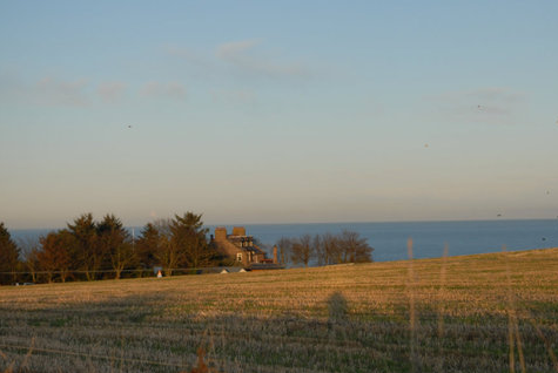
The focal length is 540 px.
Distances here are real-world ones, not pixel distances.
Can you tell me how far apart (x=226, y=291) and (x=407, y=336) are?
15182 millimetres

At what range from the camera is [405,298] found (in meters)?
17.5

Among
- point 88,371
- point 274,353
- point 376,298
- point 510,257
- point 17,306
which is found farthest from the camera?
point 510,257

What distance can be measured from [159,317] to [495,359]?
37.2 ft

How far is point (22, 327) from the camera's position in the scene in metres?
16.9

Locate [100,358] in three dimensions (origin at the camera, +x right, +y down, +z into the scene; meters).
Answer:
(-3.47, 3.36, 11.19)

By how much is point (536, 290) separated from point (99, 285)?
29.4m

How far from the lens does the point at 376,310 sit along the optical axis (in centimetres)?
1538

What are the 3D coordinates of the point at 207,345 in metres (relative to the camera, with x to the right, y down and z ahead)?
(-1.57, 3.56, 12.57)

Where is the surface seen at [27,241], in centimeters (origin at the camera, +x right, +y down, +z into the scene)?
(-2762, 595, 6298)

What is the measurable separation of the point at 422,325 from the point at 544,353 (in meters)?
3.51

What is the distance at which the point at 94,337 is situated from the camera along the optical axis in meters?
14.4

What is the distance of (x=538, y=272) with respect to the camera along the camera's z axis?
23.5 metres

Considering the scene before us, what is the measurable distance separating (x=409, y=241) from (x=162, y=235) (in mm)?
60034

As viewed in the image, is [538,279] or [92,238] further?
[92,238]

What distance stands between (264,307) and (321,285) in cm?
801

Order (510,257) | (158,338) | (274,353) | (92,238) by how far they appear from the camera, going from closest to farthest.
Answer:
1. (274,353)
2. (158,338)
3. (510,257)
4. (92,238)

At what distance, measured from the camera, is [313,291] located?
22716mm

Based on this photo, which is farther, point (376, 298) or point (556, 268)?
point (556, 268)

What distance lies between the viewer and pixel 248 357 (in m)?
10.8

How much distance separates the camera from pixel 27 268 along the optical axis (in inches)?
2261

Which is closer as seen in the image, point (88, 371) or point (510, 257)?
point (88, 371)

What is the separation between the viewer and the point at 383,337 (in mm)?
11676
